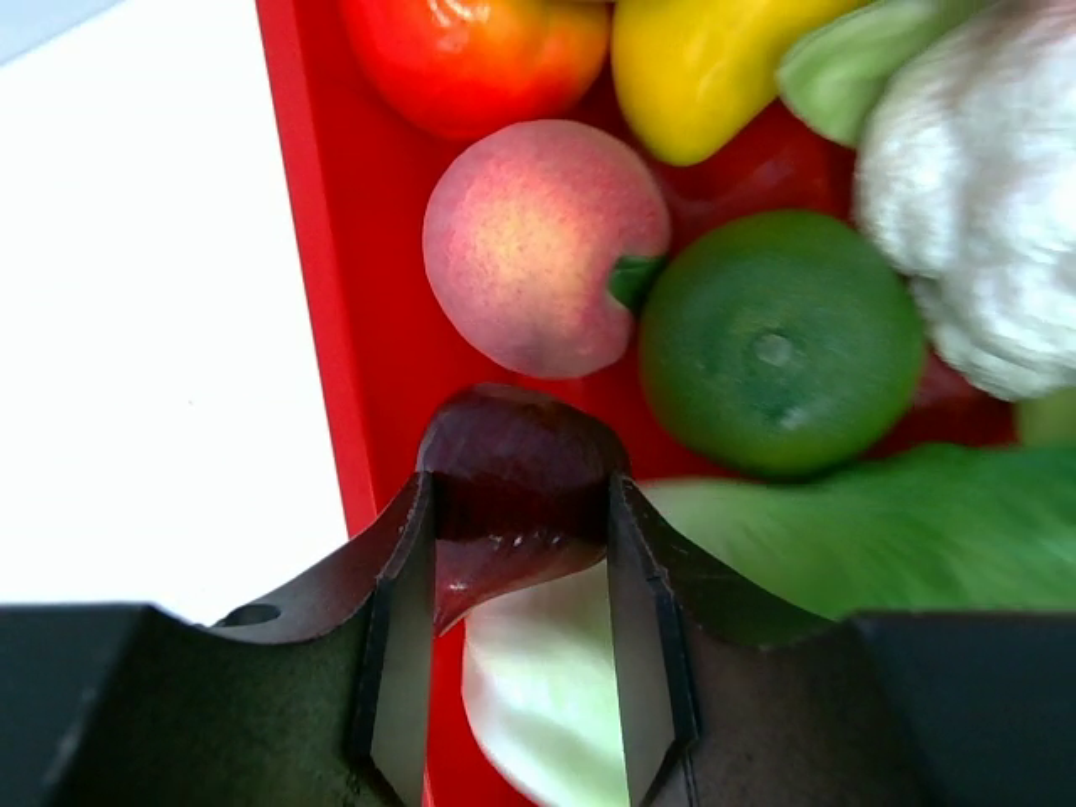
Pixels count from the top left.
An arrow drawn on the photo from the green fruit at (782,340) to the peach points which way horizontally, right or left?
Left.

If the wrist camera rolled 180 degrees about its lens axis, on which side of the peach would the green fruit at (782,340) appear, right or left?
Left.

